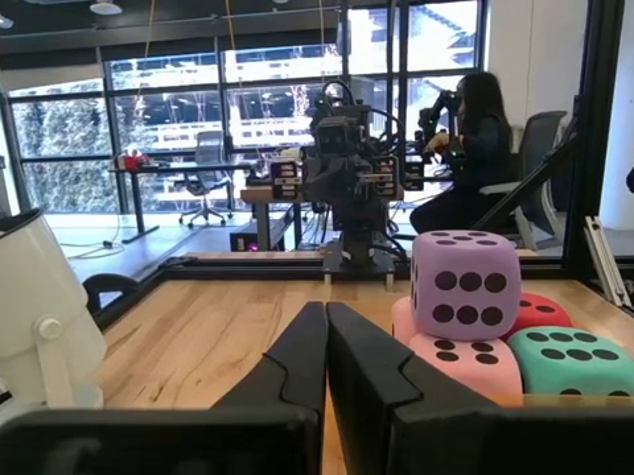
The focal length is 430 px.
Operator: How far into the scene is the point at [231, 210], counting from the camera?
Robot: 4.55 meters
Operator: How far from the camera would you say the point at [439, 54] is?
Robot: 3.84 meters
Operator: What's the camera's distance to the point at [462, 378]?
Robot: 0.33 meters
